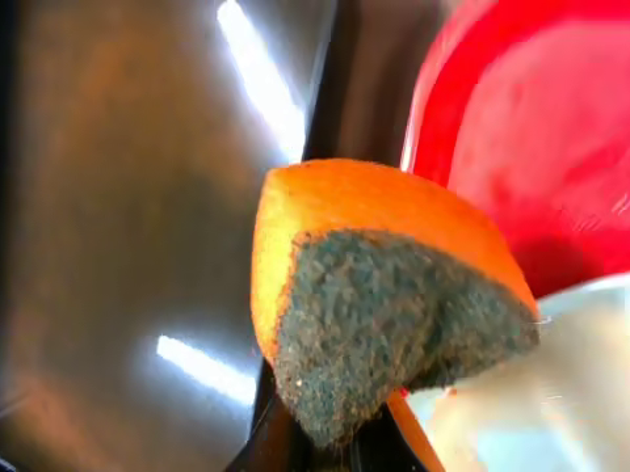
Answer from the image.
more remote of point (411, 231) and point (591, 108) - Point (591, 108).
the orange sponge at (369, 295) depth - 0.06 metres.
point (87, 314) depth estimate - 0.20 metres.
